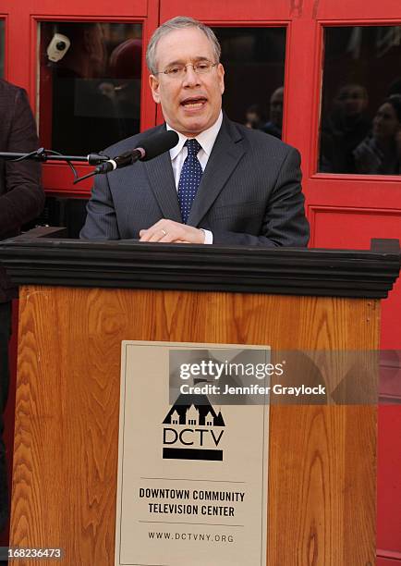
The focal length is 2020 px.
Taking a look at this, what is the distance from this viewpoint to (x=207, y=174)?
17.4ft

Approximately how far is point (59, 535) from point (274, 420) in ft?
1.61

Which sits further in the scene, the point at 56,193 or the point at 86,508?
the point at 56,193

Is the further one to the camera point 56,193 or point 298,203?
point 56,193

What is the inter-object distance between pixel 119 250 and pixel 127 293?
0.28ft

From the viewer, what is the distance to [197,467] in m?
3.83

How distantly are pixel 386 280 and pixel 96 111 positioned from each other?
4032mm

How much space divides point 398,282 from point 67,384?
124 inches

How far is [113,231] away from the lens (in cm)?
539

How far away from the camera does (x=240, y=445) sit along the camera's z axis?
150 inches

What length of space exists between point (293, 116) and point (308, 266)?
3423mm

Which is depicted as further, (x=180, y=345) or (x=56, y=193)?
(x=56, y=193)

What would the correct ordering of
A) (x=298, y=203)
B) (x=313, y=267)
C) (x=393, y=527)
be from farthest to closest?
(x=393, y=527)
(x=298, y=203)
(x=313, y=267)

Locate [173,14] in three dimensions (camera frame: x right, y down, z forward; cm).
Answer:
(-10, -97, 734)

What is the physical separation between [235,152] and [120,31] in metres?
2.25

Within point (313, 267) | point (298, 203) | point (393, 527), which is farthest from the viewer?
point (393, 527)

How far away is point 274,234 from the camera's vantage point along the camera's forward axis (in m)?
5.21

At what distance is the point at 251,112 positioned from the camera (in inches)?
311

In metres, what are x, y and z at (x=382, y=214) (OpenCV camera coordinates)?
(0.62, -0.24, 6.95)

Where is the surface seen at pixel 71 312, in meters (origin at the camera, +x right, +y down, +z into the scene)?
(-0.25, 0.06, 3.89)

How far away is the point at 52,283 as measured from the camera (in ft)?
12.8

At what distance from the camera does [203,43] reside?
531cm

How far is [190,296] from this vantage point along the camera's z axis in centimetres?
382
